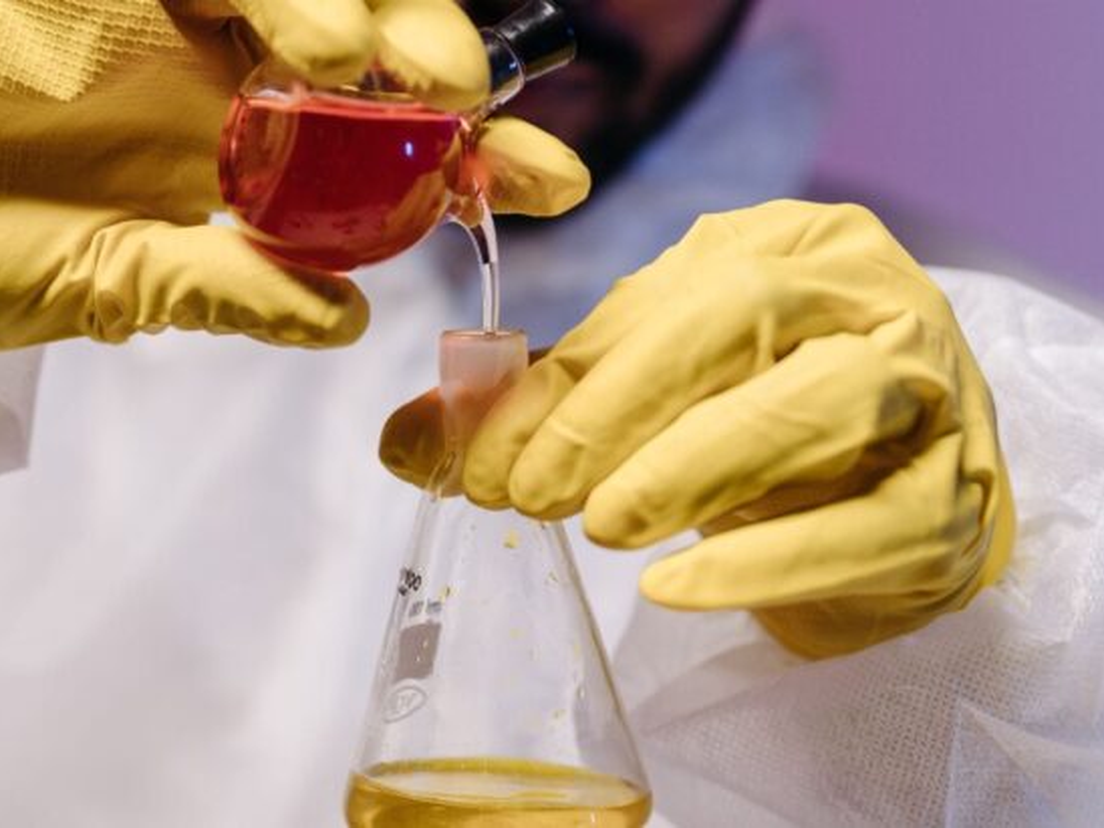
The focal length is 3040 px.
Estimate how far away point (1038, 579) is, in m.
0.87
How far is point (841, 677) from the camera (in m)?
0.86
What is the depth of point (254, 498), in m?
1.02
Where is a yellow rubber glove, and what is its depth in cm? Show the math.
Location: (764, 432)
Endpoints: (405, 407), (1006, 476)
Size in the image = sqrt((1006 - 405)^2 + (476 - 407)^2) = 605 px
True size: about 15.0 cm
Distance from the camera = focal length * true size / size in the image = 3040 * 15.0 / 605 = 75.4 cm
